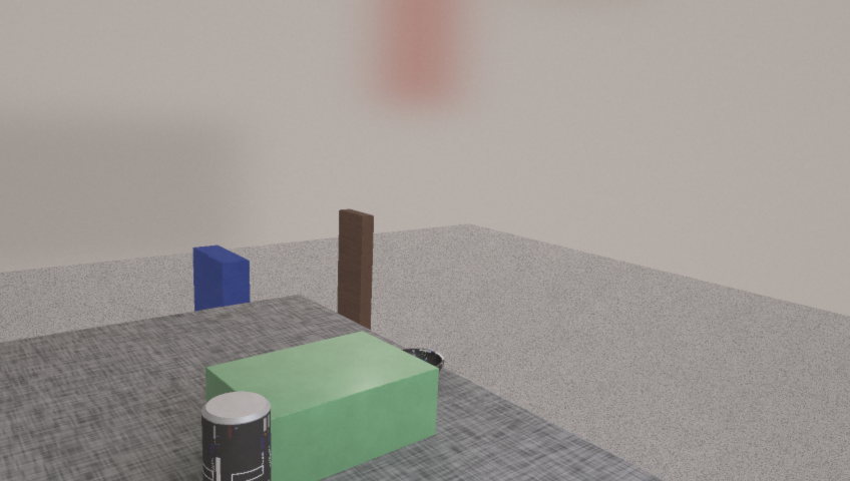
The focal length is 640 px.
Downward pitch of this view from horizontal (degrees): 12 degrees
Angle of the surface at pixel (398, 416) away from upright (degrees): 0 degrees
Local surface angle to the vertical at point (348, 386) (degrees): 90 degrees
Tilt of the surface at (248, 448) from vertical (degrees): 0 degrees
